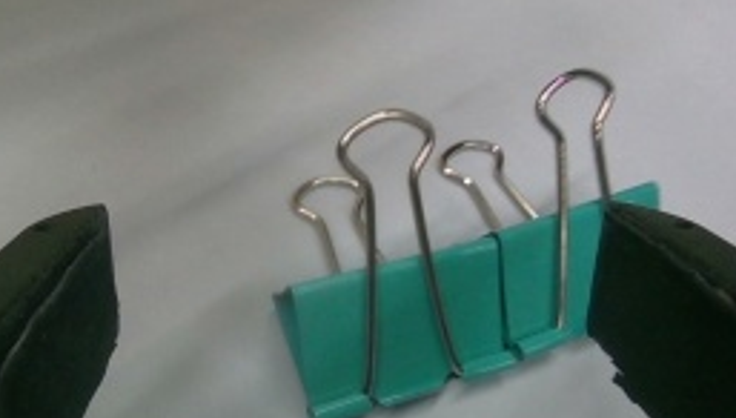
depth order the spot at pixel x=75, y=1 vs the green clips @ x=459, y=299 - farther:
spot at pixel x=75, y=1
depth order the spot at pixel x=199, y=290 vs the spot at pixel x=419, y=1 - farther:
spot at pixel x=419, y=1
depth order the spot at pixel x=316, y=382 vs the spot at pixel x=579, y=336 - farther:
spot at pixel x=579, y=336
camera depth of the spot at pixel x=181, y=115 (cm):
16
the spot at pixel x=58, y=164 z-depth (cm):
14
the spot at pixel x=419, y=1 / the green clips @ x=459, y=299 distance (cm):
11
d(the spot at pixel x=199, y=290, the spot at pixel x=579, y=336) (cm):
8
